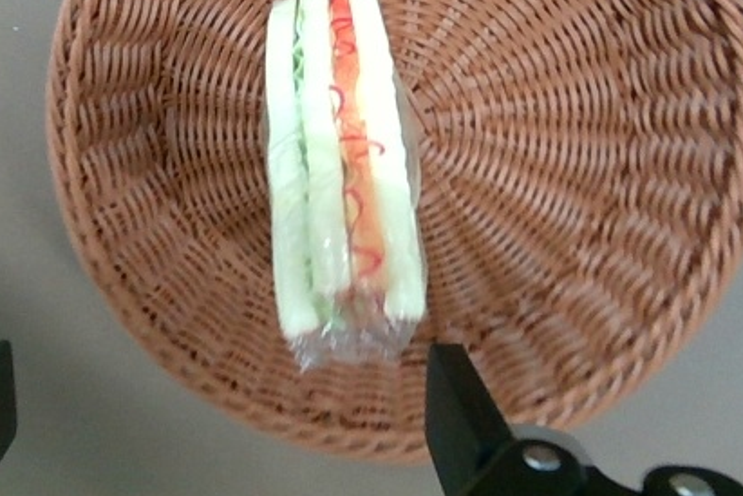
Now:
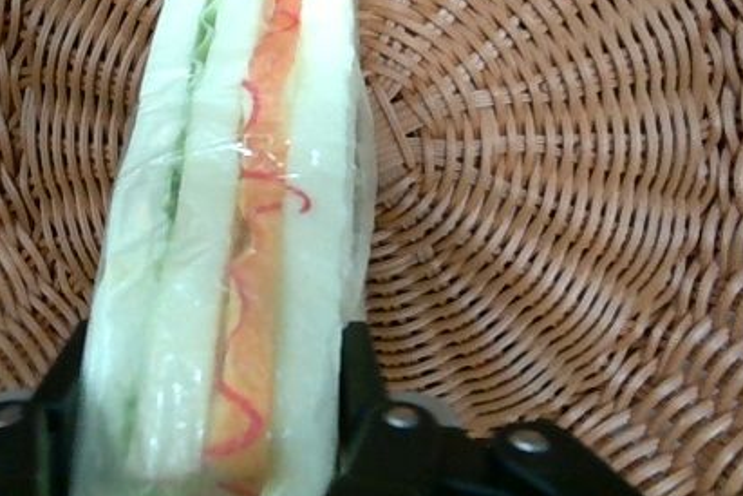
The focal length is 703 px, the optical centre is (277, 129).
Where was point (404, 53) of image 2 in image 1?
[417, 59]
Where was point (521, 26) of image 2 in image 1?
[490, 33]
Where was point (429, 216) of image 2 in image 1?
[445, 163]
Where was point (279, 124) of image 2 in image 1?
[358, 107]
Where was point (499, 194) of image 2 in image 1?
[489, 143]
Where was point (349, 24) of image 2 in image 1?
[387, 45]
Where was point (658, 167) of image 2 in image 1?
[592, 115]
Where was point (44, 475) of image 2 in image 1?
on the gripper
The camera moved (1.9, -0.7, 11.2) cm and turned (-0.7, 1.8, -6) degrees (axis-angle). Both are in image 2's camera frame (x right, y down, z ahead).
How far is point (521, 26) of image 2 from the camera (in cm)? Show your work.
In image 1: (490, 33)
Lens distortion: small
Without the rotation = (490, 33) rotated by (0.7, -1.8, 6) degrees = (476, 47)
Shift in x = 476 − 521 = -45 px
Pixels from centre = 476 − 277 = 199 px
Depth = (focal length × move right − pixels from centre × move ahead) / shift = (703 × 1.9 − 199 × 11.2) / (-45) = (1335.7 − 2228.8) / (-45) = -893.1 / (-45) = 19.8 cm
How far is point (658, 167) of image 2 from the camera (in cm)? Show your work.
In image 1: (592, 115)
Lens distortion: small
Without the rotation = (592, 115) rotated by (0.7, -1.8, 6) degrees = (566, 138)
Shift in x = 566 − 658 = -92 px
Pixels from centre = 566 − 277 = 289 px
Depth = (focal length × move right − pixels from centre × move ahead) / shift = (703 × 1.9 − 289 × 11.2) / (-92) = (1335.7 − 3236.8) / (-92) = -1901.1 / (-92) = 20.7 cm
